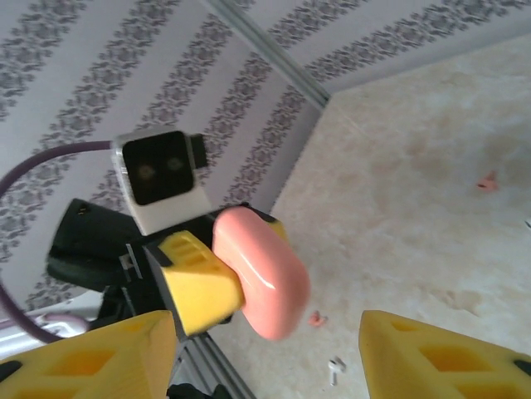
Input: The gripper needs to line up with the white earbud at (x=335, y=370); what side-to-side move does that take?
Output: I'd say 10.0 centimeters to the right.
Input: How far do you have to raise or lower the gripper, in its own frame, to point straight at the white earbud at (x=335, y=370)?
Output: Move the gripper 34.2 centimeters down.
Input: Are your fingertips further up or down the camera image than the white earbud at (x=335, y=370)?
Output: In the camera image, the fingertips appear further up.
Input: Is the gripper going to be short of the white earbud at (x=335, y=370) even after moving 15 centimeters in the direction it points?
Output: Yep.
